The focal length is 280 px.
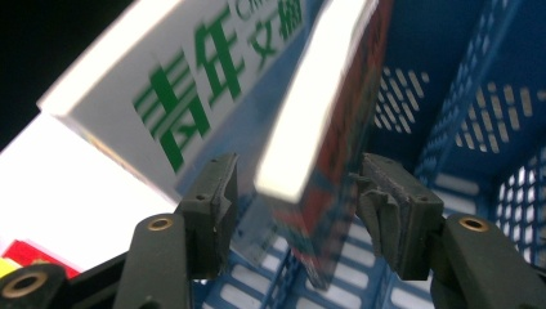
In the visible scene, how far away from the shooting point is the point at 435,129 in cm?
23.6

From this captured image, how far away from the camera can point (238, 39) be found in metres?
0.175

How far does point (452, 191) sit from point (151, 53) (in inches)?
13.17

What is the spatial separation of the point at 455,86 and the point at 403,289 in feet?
0.657

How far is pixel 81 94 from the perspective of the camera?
110 millimetres

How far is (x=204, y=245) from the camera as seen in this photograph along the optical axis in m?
0.073

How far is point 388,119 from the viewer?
1.005 feet

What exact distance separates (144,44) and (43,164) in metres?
0.490

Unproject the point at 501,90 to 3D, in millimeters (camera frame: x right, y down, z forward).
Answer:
(185, -52, 223)

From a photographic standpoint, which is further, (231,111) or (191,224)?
(231,111)

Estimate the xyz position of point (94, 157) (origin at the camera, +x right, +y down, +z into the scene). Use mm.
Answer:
(-295, 3, 462)

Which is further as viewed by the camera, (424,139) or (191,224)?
(424,139)

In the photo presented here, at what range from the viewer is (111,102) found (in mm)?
121

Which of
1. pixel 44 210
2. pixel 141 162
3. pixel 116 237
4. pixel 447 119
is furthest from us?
pixel 44 210

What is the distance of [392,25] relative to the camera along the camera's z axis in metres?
0.219

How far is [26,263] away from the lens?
370 millimetres

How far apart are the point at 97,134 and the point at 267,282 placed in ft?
0.816
